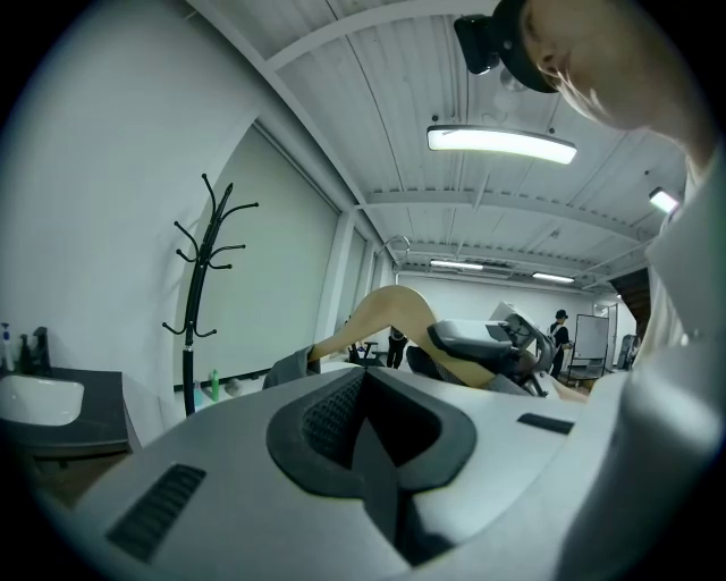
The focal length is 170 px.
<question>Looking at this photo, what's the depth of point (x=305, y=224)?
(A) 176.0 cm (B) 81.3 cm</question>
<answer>A</answer>
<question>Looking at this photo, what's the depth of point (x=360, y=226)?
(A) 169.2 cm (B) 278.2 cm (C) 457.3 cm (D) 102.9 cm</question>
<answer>B</answer>
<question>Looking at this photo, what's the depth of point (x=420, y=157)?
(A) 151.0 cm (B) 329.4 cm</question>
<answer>A</answer>
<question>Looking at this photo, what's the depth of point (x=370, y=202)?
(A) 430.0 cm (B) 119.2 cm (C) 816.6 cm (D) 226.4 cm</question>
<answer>D</answer>
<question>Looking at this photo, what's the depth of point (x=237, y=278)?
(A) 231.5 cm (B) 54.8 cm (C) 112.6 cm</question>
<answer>C</answer>
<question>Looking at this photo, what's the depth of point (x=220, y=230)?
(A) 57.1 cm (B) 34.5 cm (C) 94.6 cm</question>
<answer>C</answer>
